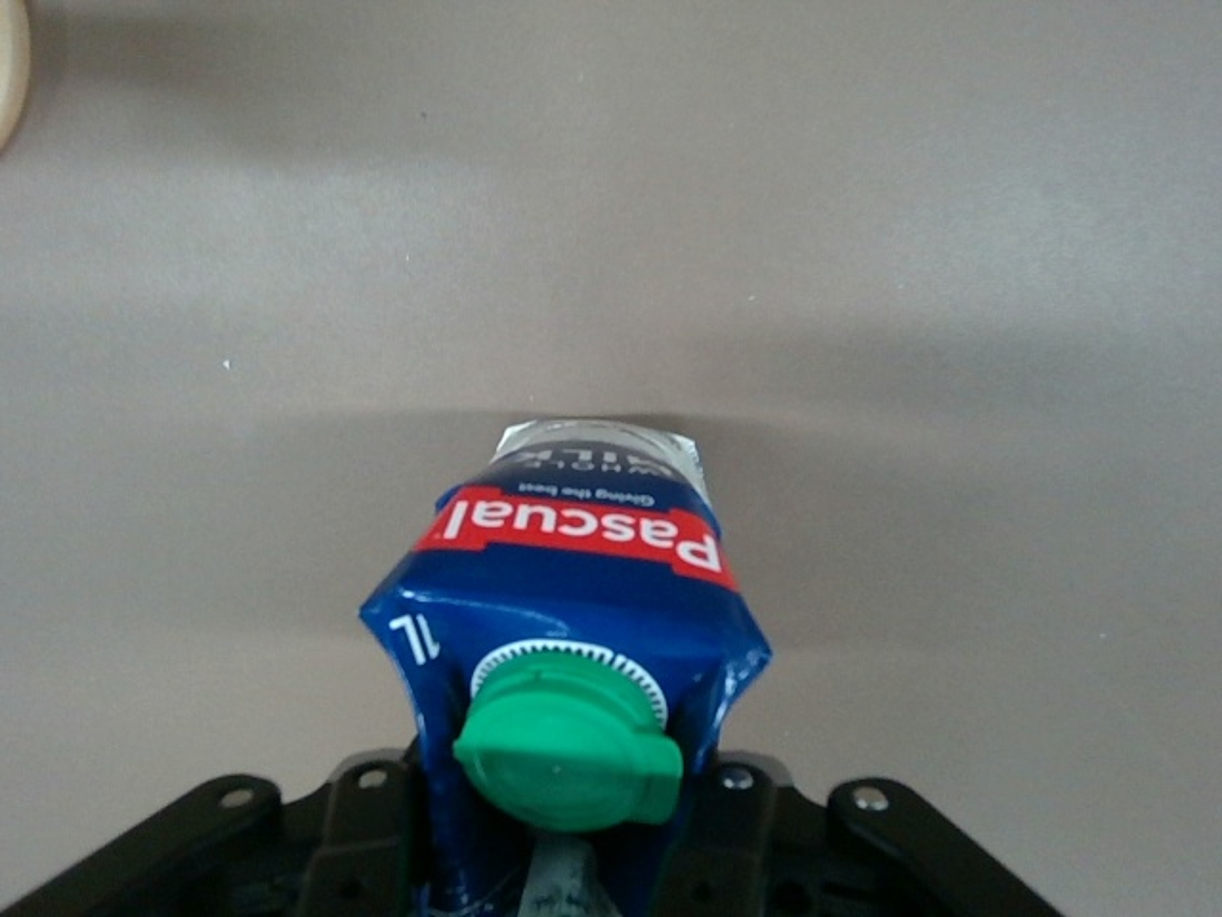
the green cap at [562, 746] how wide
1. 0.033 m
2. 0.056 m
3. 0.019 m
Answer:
1
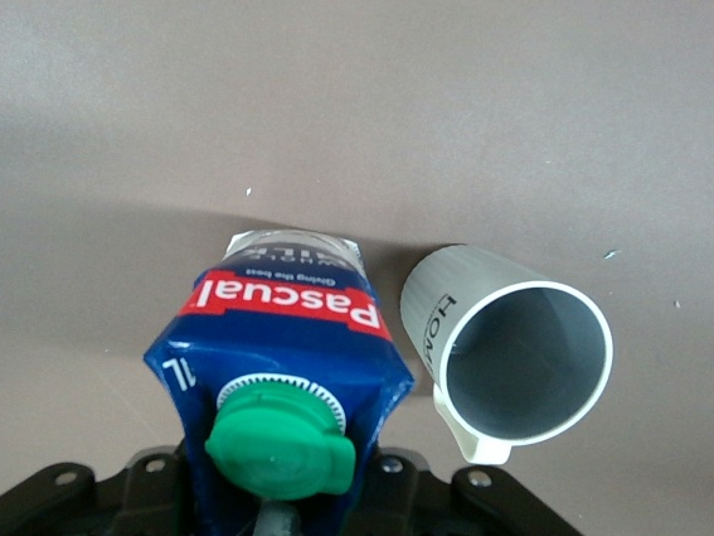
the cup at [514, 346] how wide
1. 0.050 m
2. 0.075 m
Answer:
2
